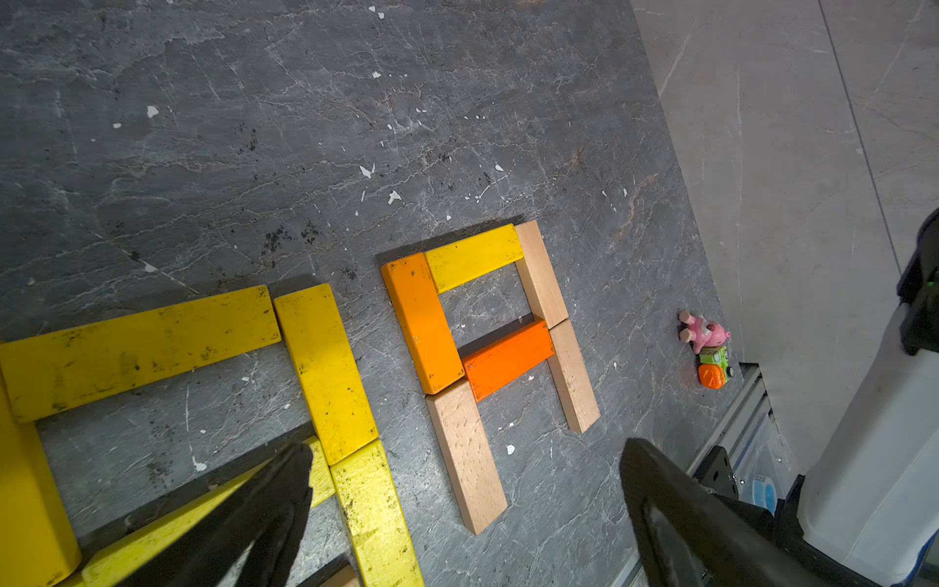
From the jaws, how far left or right is the orange block at pixel (493, 365)?
Answer:
right: 1.9 cm
I'd like the distance from the camera to the yellow block at pixel (158, 335).
Answer:
around 14.8 cm
What translation, sideways and vertical only, points the jaws at the yellow block at pixel (158, 335)?
Answer:
left: 14.0 cm, up: 0.0 cm
What's the forward offset of the orange block at pixel (493, 365) from the fingertips along the tool axis?
Answer:
around 13.1 cm
